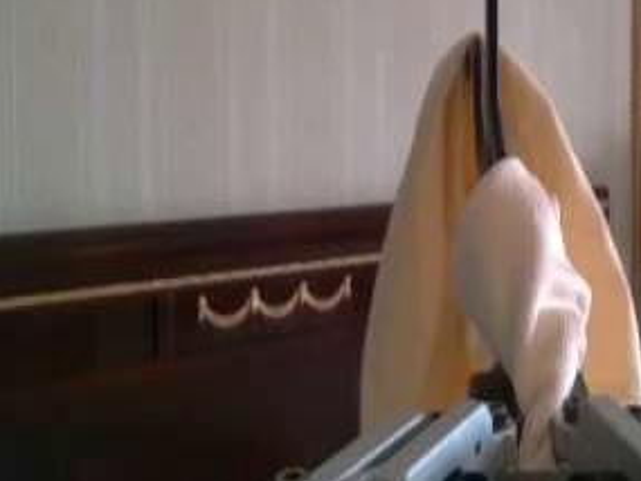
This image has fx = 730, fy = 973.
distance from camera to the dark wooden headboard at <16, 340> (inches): 59.6
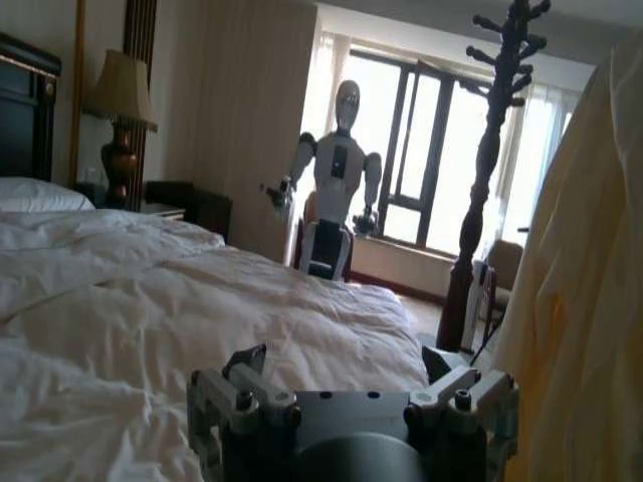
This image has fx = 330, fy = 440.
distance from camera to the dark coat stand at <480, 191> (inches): 49.5
